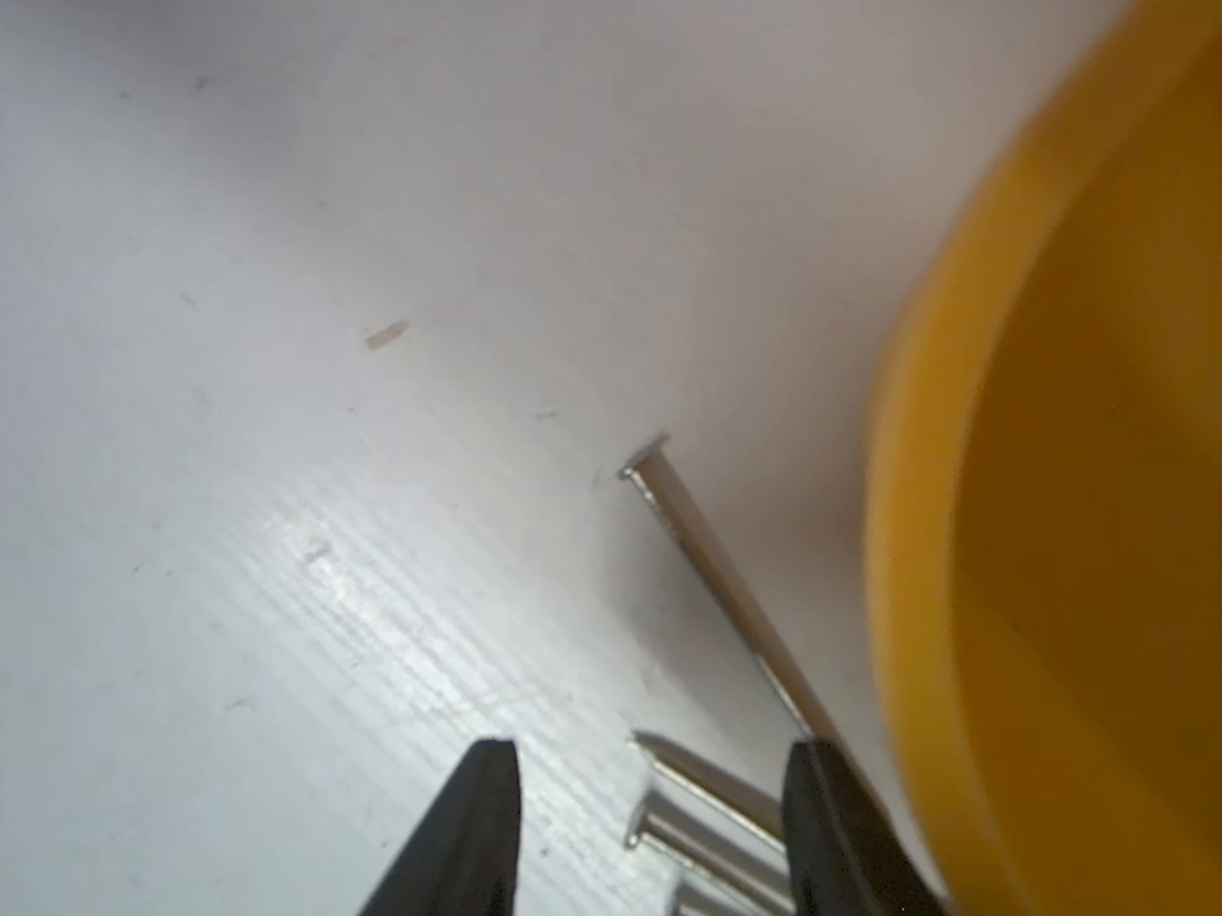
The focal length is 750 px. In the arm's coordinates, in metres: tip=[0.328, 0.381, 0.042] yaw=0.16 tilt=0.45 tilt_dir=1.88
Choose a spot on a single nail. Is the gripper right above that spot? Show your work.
Single nail: pixel (717, 571)
Where the gripper would land: (666, 682)
Gap right in the picture ~ 0.008 m
Gap up in the picture ~ 0.018 m
Picture right, in the arm's axes = (cos(yaw), sin(yaw)) = (cos(0.16), sin(0.16)) = (0.987, 0.159)
Picture up, in the arm's axes = (-sin(yaw), cos(yaw)) = (-0.159, 0.987)
Move = gap right * picture right + gap up * picture up = 0.008 * (0.987, 0.159) + 0.018 * (-0.159, 0.987) = (0.005, 0.019) m
Target = tip + move = (0.328, 0.381) + (0.005, 0.019) = (0.333, 0.400) m
Length of the move = sqrt(0.005**2 + 0.019**2) = 0.01965 m
Lined up (within 0.02 m)? 0.01965 < 0.02, so yes
